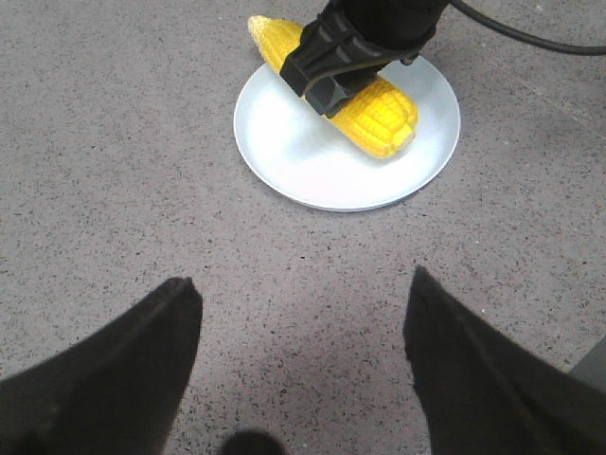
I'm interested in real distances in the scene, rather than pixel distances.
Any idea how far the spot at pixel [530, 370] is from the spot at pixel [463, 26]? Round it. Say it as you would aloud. seventeen inches
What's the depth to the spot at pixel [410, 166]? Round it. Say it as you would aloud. fourteen inches
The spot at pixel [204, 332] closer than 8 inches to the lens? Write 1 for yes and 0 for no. 0
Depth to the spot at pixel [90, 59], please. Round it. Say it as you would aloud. eighteen inches
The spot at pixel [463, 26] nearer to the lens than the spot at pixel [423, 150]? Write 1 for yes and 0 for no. 0
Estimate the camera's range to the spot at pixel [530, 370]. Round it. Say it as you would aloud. three inches
